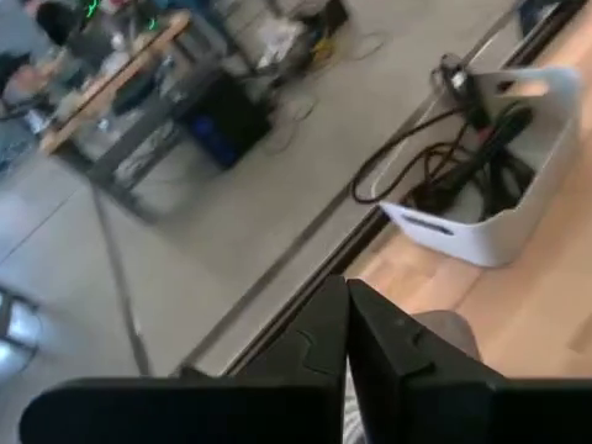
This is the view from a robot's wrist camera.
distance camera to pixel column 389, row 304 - 3.4 inches
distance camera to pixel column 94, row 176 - 97.9 inches
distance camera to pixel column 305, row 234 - 72.7 inches
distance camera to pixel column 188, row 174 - 116.1 inches
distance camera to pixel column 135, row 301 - 90.6 inches
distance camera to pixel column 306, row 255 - 69.0 inches
